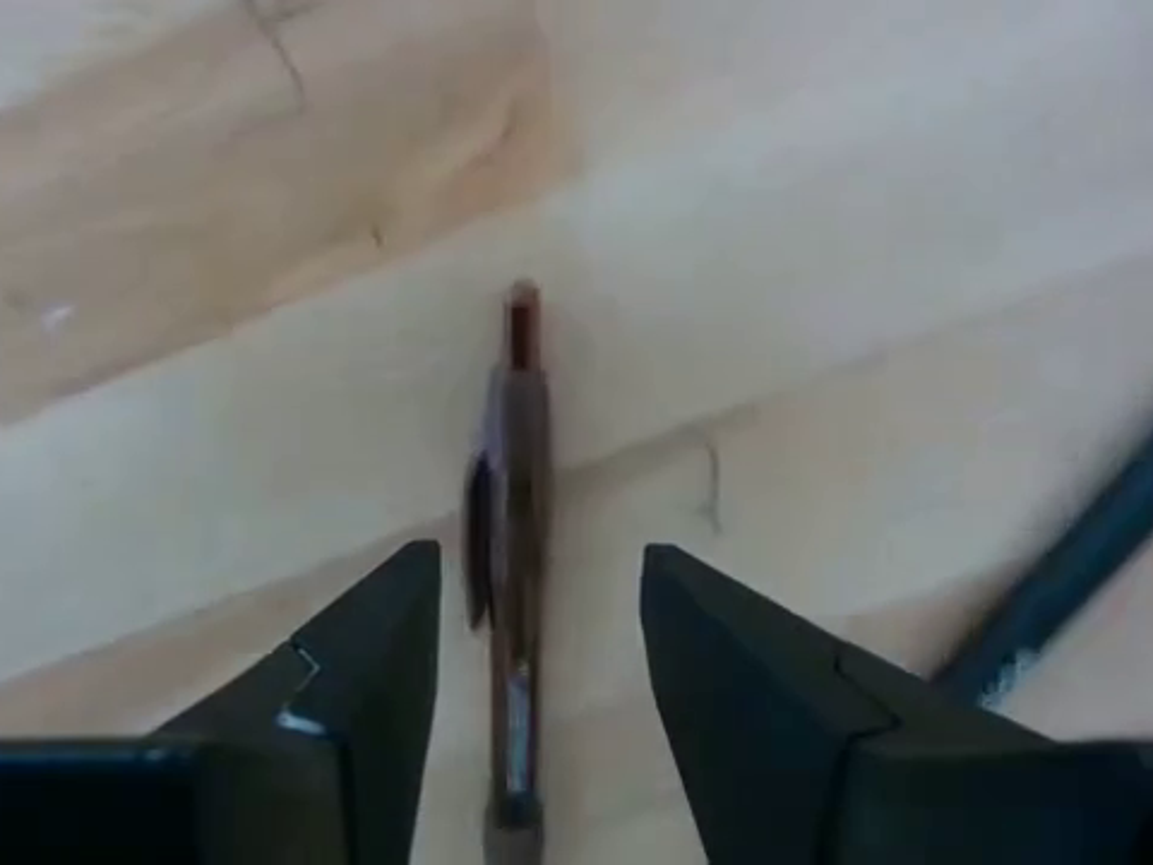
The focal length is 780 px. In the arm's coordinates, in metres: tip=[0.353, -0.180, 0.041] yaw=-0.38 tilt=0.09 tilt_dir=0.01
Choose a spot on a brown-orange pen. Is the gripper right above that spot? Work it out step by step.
Brown-orange pen: pixel (515, 481)
Spot straight below the gripper: (513, 497)
Error right in the picture ≈ 0.000 m
Error up in the picture ≈ 0.002 m
Picture right, in the arm's axes = (cos(yaw), sin(yaw)) = (cos(-0.38), sin(-0.38)) = (0.929, -0.371)
Picture up, in the arm's axes = (-sin(yaw), cos(yaw)) = (0.371, 0.929)
Move = error right * picture right + error up * picture up = 0.000 * (0.929, -0.371) + 0.002 * (0.371, 0.929) = (0.001, 0.002) m
Target = tip + move = (0.353, -0.180) + (0.001, 0.002) = (0.354, -0.178) m
Length of the move = sqrt(0.001^2 + 0.002^2) = 0.002 m
Lined up (within 0.02 m)? 0.002 < 0.02, so yes
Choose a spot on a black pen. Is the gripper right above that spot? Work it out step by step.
Black pen: pixel (1113, 520)
Spot straight below the gripper: (513, 497)
Error right in the picture ≈ 0.111 m
Error up in the picture ≈ -0.006 m
Picture right, in the arm's axes = (cos(yaw), sin(yaw)) = (cos(-0.38), sin(-0.38)) = (0.929, -0.371)
Picture up, in the arm's axes = (-sin(yaw), cos(yaw)) = (0.371, 0.929)
Move = error right * picture right + error up * picture up = 0.111 * (0.929, -0.371) + (-0.006) * (0.371, 0.929) = (0.101, -0.047) m
Target = tip + move = (0.353, -0.180) + (0.101, -0.047) = (0.454, -0.227) m
Length of the move = sqrt(0.101^2 + (-0.047)^2) = 0.111 m
Lined up (within 0.02 m)? 0.111 >= 0.02, so no
